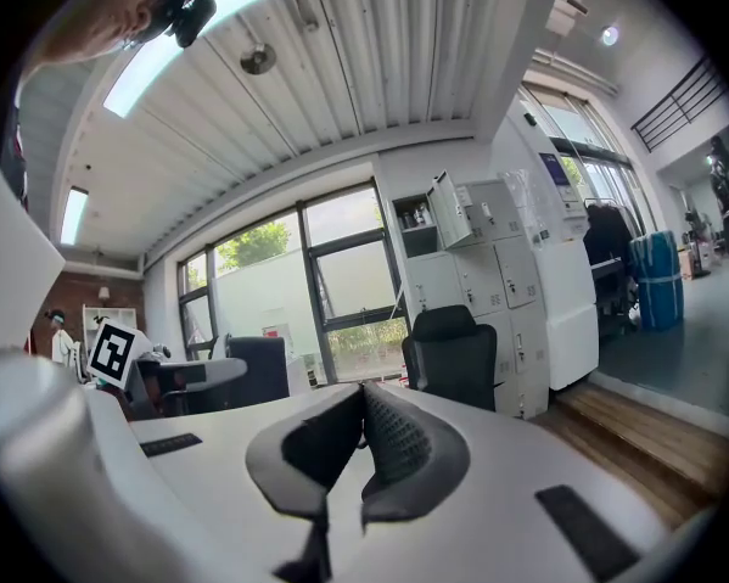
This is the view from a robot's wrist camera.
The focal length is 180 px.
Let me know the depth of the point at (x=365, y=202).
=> Approximately 208 centimetres.
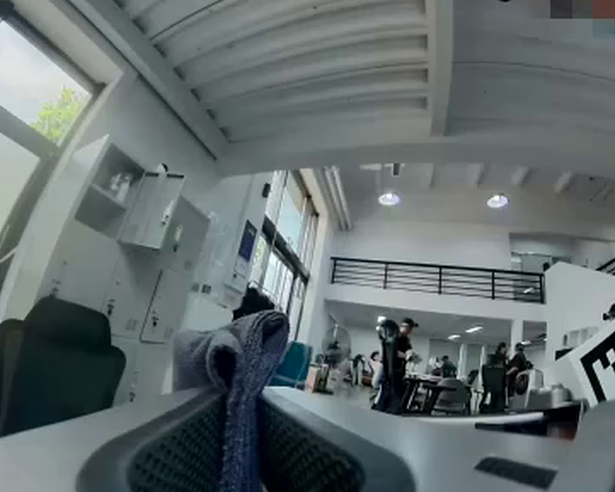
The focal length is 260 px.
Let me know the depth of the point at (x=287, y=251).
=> Approximately 528 centimetres.
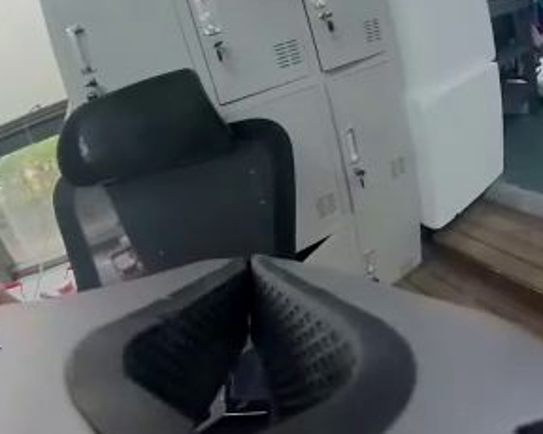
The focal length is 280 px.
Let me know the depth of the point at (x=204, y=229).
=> Approximately 56 centimetres.
